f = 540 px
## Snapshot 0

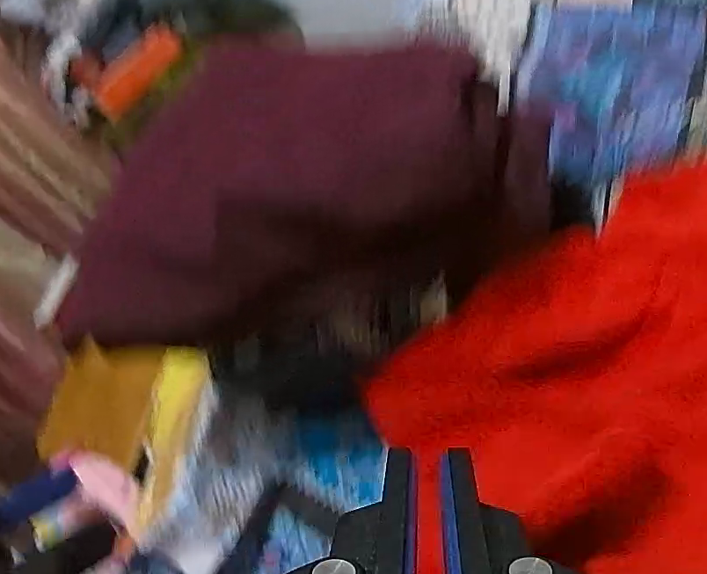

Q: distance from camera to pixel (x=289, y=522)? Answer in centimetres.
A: About 39.8cm from the camera.
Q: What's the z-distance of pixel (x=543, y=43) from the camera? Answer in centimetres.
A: It's roughly 49.0cm from the lens.
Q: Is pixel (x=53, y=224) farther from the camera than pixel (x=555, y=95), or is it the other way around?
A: Pixel (x=53, y=224) sits farther back.
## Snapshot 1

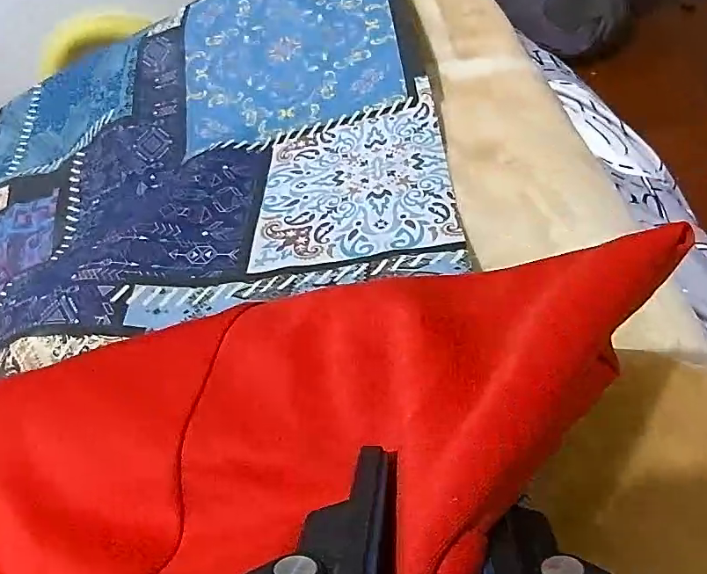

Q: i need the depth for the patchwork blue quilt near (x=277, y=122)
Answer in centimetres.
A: 40.4cm from the camera.
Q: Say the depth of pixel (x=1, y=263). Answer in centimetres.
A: Somewhere near 42.0cm.
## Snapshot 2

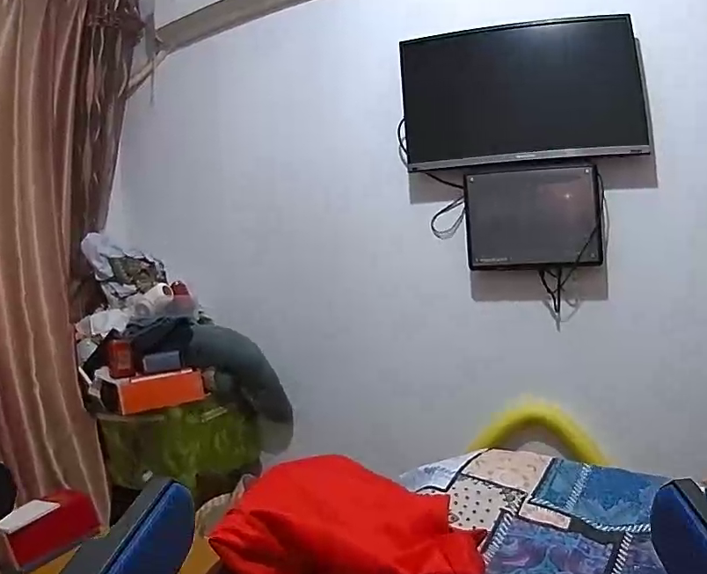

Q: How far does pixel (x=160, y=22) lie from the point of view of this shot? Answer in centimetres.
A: Pixel (x=160, y=22) sits about 192.2cm away.
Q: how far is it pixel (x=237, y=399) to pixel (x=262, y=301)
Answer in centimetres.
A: Just about 35.8cm.
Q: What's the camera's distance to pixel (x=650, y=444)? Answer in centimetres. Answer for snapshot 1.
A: I'd estimate 14.2cm.
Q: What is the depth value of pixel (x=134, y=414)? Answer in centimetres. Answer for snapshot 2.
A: 157.8cm from the camera.
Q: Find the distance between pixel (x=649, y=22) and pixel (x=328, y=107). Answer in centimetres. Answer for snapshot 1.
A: Straight line: 107.5cm.
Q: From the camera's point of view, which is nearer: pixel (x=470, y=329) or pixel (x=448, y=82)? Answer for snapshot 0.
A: The nearer one is pixel (x=448, y=82).
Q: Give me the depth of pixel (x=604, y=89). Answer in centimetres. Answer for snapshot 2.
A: Roughly 133.3cm from the viewpoint.
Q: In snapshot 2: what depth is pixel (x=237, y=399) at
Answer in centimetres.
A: 182.4cm or so.
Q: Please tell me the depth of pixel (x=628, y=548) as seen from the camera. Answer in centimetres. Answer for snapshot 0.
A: Roughly 20.2cm from the viewpoint.
